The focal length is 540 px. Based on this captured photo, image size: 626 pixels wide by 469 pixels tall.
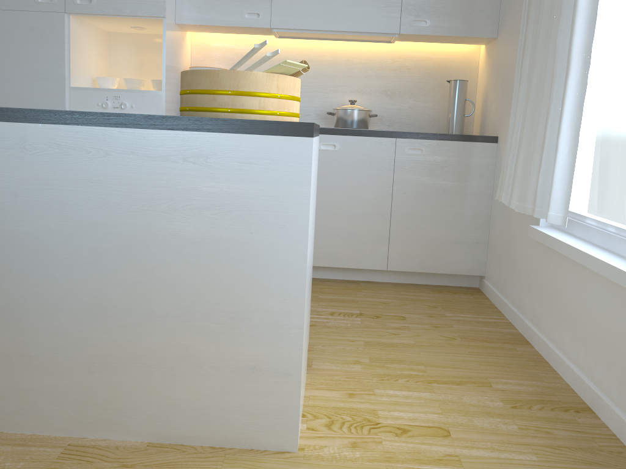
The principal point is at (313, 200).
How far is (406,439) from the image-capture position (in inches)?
65.5

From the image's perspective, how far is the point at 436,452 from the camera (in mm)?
1607

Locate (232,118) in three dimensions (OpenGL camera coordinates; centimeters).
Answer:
(-23, 23, -154)

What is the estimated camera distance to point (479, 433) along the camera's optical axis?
1.72m

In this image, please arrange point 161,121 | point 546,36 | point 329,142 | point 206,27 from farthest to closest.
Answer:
point 206,27 > point 329,142 > point 546,36 > point 161,121

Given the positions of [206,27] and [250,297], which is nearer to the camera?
[250,297]

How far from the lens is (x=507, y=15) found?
3.16 m

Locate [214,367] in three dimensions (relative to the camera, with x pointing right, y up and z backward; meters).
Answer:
(-0.28, -0.48, -1.55)

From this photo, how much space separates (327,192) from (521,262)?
1.17 metres

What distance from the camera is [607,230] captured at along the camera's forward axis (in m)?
2.04

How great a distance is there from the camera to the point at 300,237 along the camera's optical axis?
1.49 meters

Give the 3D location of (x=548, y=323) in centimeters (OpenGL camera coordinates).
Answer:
(102, -53, -234)

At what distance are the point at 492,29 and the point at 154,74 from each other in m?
2.28

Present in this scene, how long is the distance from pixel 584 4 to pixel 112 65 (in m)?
3.02

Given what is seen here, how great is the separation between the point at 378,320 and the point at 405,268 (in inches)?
26.5

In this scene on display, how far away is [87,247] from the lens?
4.98 ft

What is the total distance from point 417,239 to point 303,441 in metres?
1.86

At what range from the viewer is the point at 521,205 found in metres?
2.38

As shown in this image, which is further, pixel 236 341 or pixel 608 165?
pixel 608 165

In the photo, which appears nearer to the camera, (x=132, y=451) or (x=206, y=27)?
(x=132, y=451)

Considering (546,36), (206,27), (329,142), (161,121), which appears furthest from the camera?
(206,27)

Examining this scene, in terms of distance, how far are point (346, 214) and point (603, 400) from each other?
176 cm

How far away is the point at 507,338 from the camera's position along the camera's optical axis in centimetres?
256
